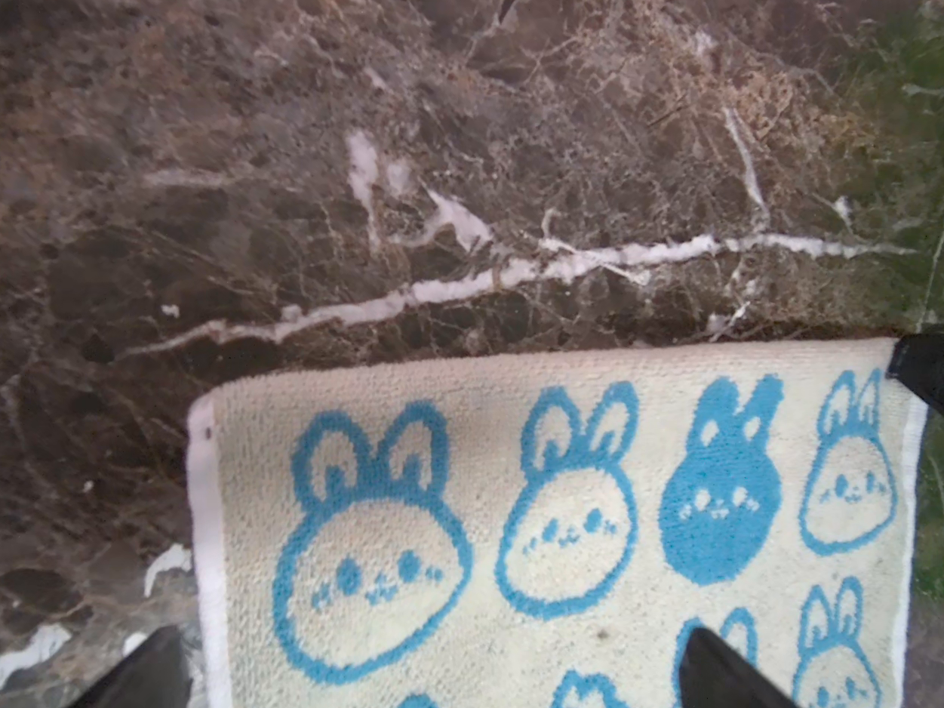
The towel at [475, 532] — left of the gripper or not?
nope
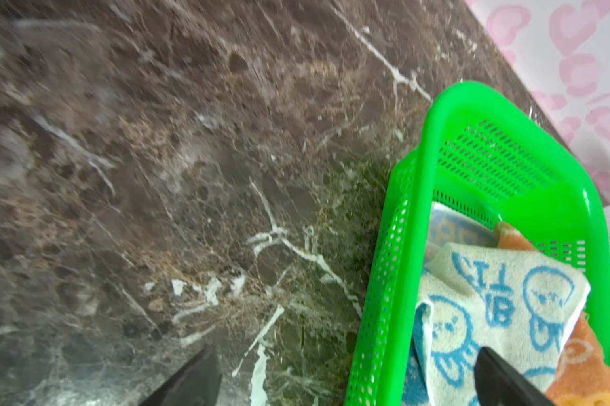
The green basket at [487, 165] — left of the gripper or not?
nope
